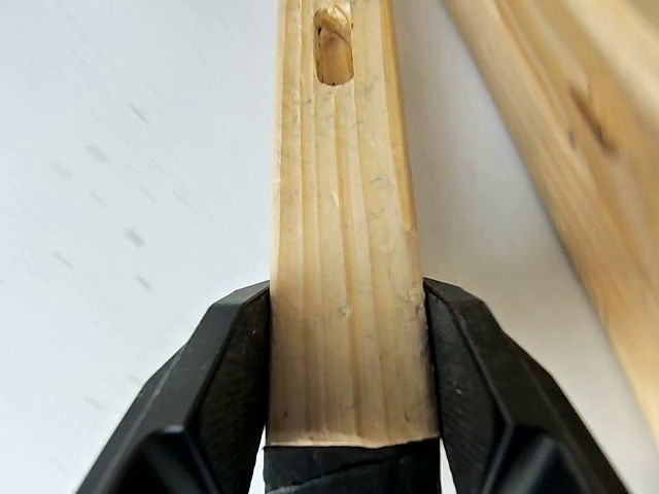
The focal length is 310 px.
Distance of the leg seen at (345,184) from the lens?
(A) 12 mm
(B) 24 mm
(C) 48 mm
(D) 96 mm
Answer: D
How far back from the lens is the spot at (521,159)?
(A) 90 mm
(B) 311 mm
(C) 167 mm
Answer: C
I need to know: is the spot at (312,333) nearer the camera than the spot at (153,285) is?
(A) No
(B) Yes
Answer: B
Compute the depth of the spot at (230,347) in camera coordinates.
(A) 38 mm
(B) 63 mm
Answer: B
